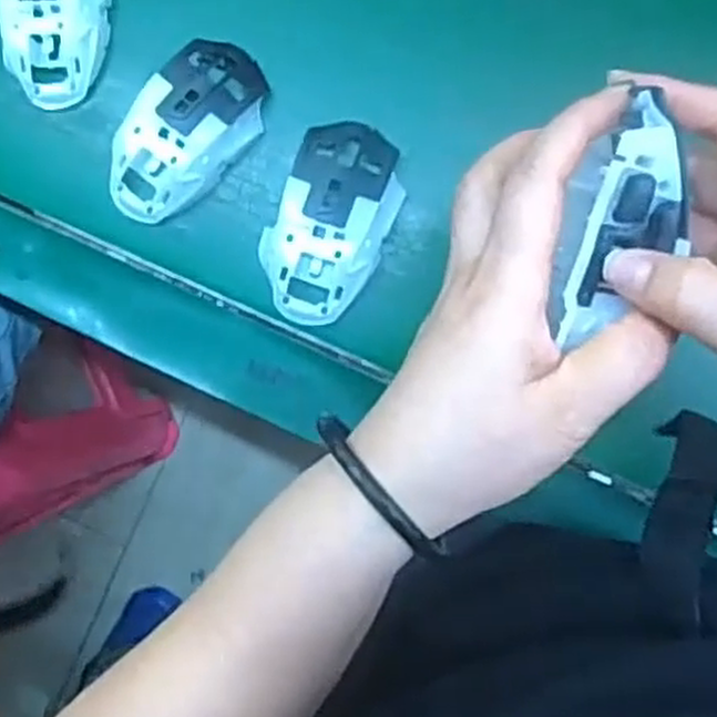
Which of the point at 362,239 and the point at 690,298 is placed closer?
the point at 690,298

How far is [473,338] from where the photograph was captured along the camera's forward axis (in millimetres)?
281

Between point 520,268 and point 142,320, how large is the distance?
304 millimetres

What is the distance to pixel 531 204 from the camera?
28.3 cm

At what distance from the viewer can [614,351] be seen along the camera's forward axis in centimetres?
28.3

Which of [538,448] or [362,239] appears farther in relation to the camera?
[362,239]

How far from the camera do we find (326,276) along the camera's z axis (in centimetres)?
49.7

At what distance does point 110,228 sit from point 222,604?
0.302 m

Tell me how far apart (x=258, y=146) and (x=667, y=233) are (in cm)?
29.0

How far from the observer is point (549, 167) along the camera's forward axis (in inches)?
11.10

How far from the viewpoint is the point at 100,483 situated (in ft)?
3.870

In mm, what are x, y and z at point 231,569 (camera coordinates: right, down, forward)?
(-43, 68, 297)

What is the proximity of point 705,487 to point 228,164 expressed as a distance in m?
0.300

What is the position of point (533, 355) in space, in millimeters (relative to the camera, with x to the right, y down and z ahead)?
(53, -2, 282)

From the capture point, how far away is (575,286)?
291 mm

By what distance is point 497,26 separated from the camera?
0.512 meters

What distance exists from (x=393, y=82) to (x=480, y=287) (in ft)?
0.887

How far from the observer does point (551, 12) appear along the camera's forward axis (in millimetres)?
509

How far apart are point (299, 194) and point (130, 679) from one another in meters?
0.274

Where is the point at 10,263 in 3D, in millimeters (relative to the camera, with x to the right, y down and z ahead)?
(-214, -58, 518)

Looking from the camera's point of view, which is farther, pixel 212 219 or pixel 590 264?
pixel 212 219
